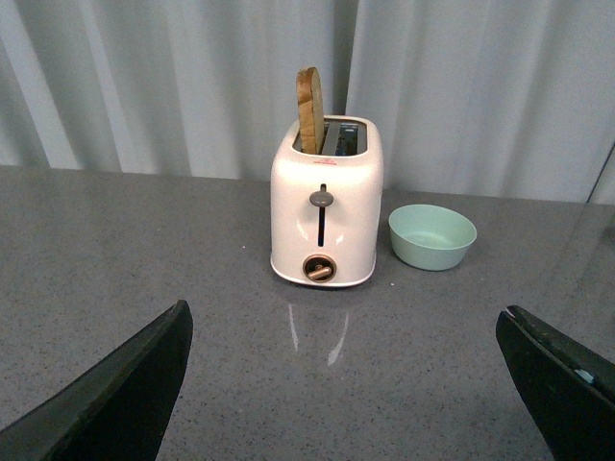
Give the pixel coordinates of a toaster.
(326,216)
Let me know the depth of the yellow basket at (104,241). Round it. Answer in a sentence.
I don't see a yellow basket.
Is the point at (77,293) more remote from the camera than the point at (179,406)?
Yes
